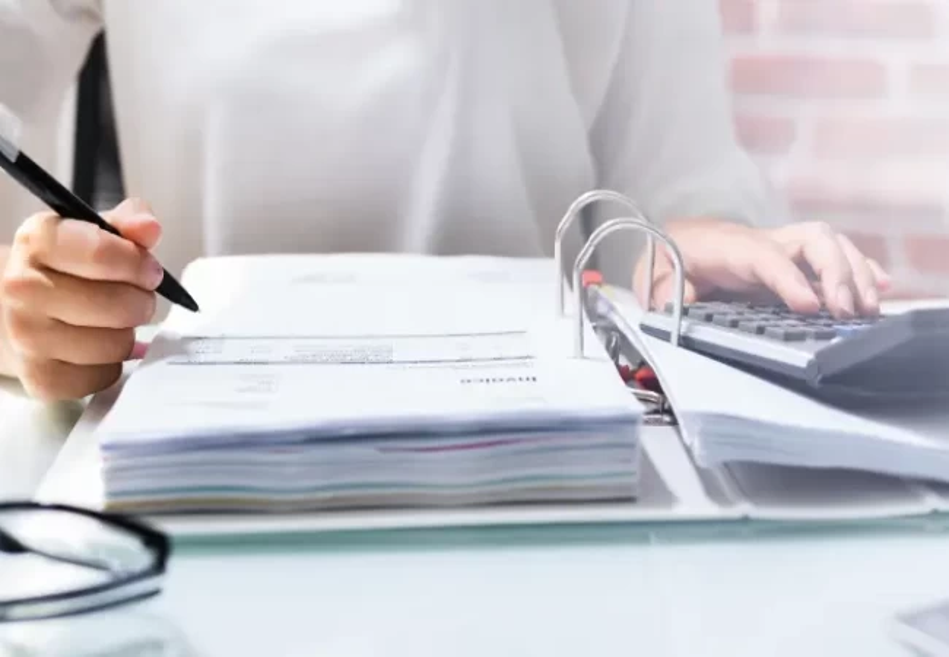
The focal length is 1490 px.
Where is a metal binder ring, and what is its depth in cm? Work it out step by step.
Position in the image: (596, 243)
Endpoints: (577, 300), (678, 247)
Apparent size = √((678 − 577)² + (300 − 247)²) = 114 px
Real size ≈ 5.1 cm
Depth = focal length × real size ÷ apparent size = 1490 × 5.1 ÷ 114 = 66.7 cm
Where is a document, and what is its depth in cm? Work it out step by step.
Position in the image: (371, 387)
Endpoints: (121, 392), (621, 383)
Apparent size = √((621 − 121)² + (392 − 383)²) = 500 px
Real size ≈ 20.1 cm
Depth = focal length × real size ÷ apparent size = 1490 × 20.1 ÷ 500 = 59.9 cm
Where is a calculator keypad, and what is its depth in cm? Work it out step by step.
Position in the image: (774, 321)
Endpoints: (666, 310), (878, 320)
Apparent size = √((878 − 666)² + (320 − 310)²) = 212 px
Real size ≈ 9.9 cm
Depth = focal length × real size ÷ apparent size = 1490 × 9.9 ÷ 212 = 69.6 cm
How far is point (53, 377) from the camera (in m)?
0.689
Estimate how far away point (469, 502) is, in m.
0.581
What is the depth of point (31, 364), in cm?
68.8
